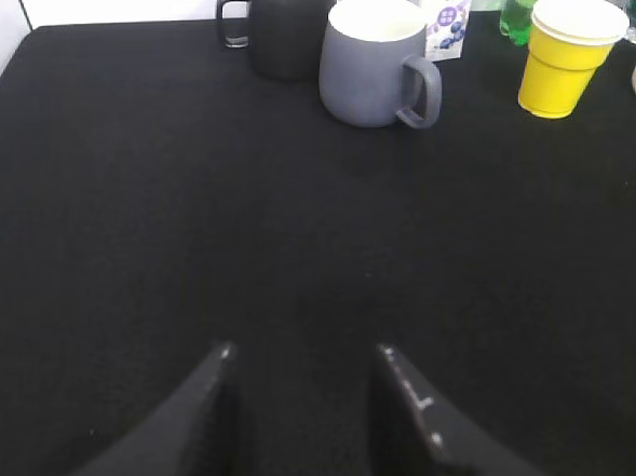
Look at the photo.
offset from gripper axis to the yellow paper cup at pixel (574, 32) = Right 21.6 cm and up 7.5 cm.
the yellow paper cup at pixel (574, 32) approach depth from the fingertips = 34.6 cm.
the handle at pixel (418, 64) horizontal side vs hand = Right.
fingertip plane to the handle at pixel (418, 64) = 32.9 cm.
